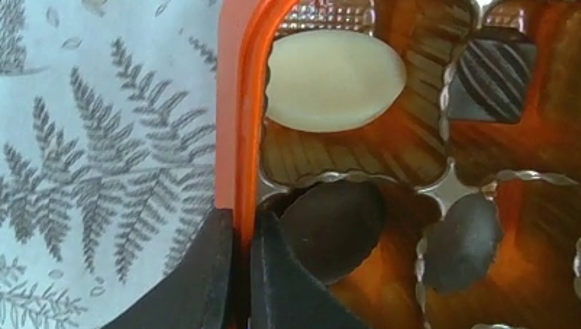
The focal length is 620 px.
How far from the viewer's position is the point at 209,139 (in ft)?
0.789

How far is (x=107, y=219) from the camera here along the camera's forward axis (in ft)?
0.769

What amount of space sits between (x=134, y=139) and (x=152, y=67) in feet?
0.095

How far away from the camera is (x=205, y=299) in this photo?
0.300ft

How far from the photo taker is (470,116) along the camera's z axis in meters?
0.171

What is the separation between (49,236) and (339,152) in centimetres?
12.7

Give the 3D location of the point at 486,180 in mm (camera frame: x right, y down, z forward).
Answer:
(53, 4, 172)

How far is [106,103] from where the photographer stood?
23.4 centimetres

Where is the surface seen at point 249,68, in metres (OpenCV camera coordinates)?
(-0.007, -0.017, 0.111)

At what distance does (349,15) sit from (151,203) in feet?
0.388

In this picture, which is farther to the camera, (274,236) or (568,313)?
(568,313)

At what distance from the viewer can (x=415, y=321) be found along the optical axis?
0.180 m

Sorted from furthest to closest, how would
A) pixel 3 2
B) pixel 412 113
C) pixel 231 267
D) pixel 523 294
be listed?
pixel 3 2, pixel 523 294, pixel 412 113, pixel 231 267

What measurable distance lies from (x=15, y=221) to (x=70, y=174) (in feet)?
0.087

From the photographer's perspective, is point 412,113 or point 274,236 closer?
point 274,236

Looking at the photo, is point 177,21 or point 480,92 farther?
point 177,21

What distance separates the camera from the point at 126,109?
235 mm

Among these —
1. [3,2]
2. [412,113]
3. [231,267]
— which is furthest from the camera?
[3,2]

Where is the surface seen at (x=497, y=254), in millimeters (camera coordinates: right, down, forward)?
(59, 26, 184)

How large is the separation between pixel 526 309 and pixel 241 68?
12.2 centimetres

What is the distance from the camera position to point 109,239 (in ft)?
0.770

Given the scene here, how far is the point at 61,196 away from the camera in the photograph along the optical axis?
0.231 m
